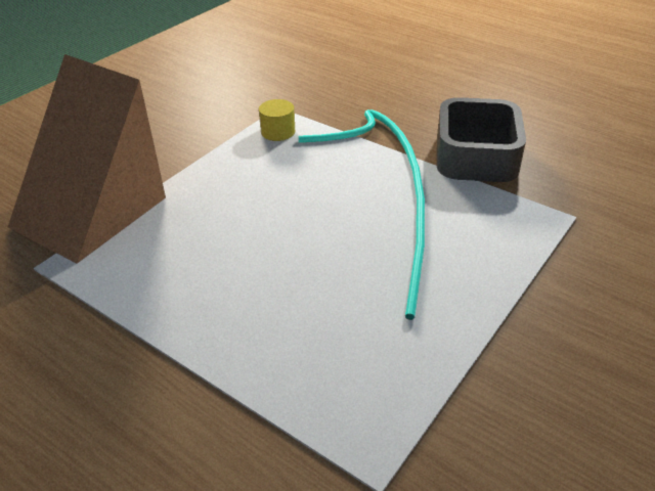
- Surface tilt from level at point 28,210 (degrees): 49
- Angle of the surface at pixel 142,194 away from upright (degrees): 0
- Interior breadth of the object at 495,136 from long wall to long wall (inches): 2.3
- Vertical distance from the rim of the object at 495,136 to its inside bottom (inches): 1.1
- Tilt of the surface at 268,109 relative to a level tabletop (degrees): 1
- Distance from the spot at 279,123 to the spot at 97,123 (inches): 6.8
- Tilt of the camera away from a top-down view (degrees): 49
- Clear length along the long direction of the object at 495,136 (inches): 2.8
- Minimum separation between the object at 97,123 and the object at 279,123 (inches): 4.7
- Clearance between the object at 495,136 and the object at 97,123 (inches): 9.4
